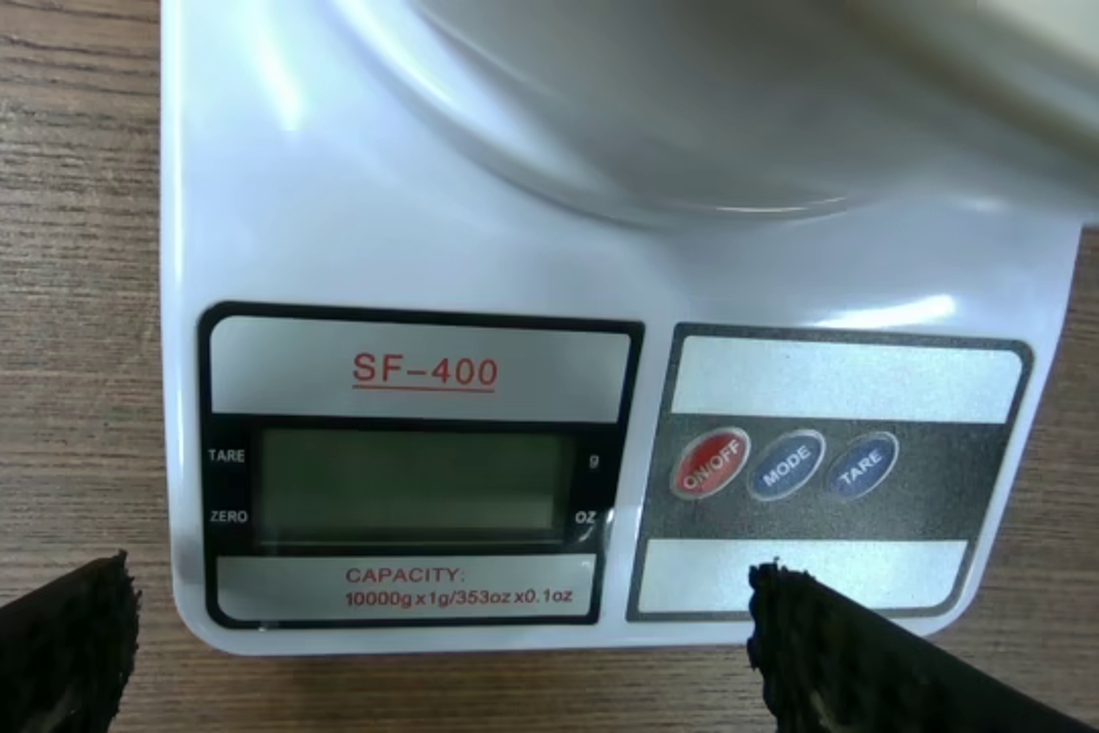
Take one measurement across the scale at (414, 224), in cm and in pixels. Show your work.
True size ≈ 15.2 cm
Edges: (161, 327), (1061, 327)
Size in pixels = 1061 - 161 = 900 px
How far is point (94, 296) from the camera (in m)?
0.115
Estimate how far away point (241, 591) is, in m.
0.108
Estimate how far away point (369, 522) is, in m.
0.108
